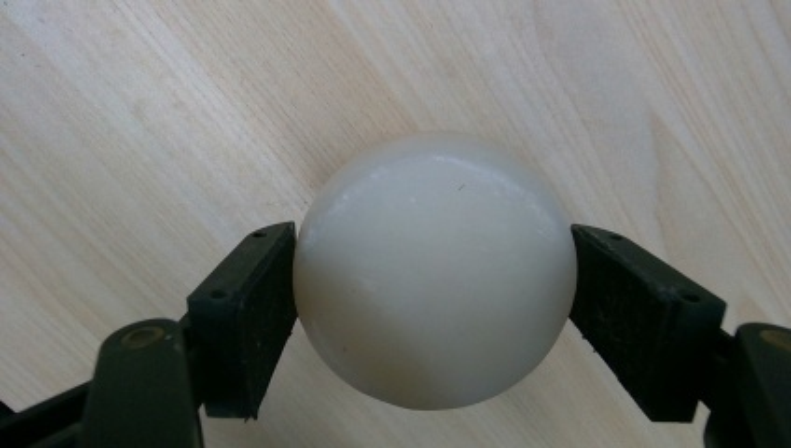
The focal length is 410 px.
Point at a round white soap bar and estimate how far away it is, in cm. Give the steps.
Location: (435, 262)
Edge pixels: (295, 271), (575, 271)
Size in pixels = 575 - 295 = 280 px
True size ≈ 5.8 cm
Distance = focal length * true size / size in pixels = 410 * 5.8 / 280 = 8.5 cm
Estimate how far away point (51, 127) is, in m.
0.13
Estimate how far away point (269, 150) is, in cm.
13.9
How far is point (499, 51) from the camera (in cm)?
13.6
